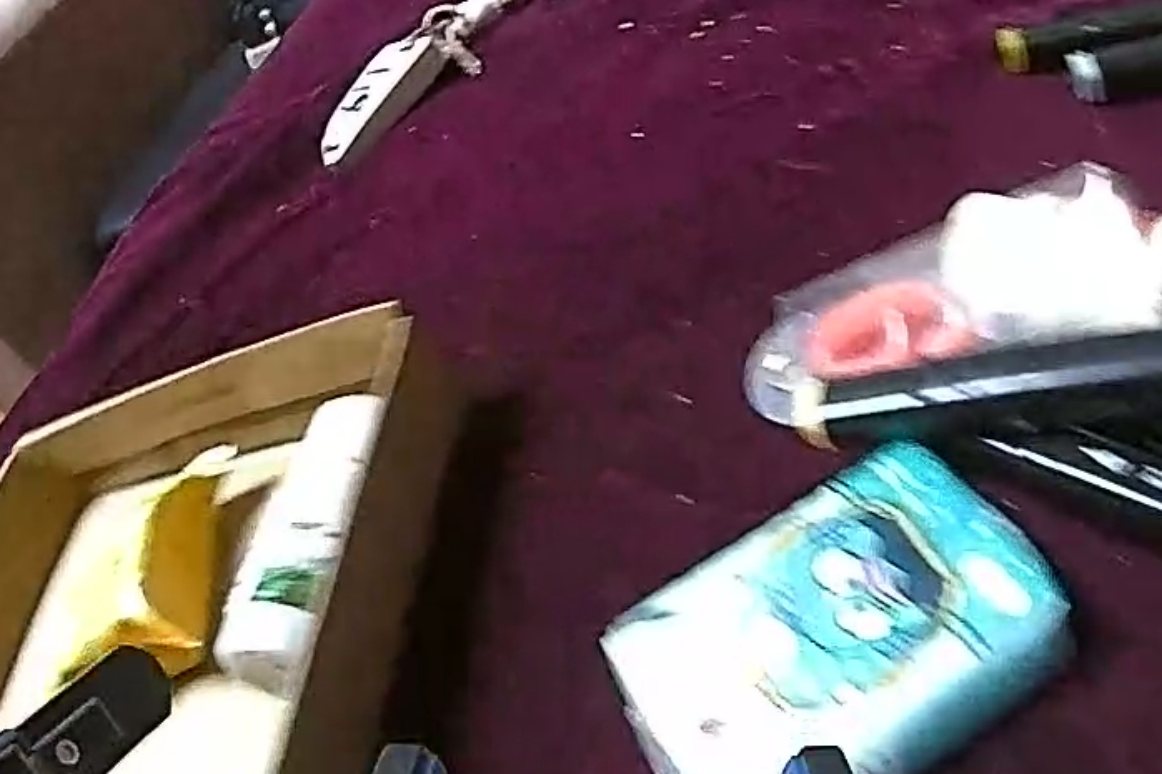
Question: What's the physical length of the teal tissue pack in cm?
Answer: 8.0 cm.

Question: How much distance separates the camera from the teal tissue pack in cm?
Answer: 18.0 cm.

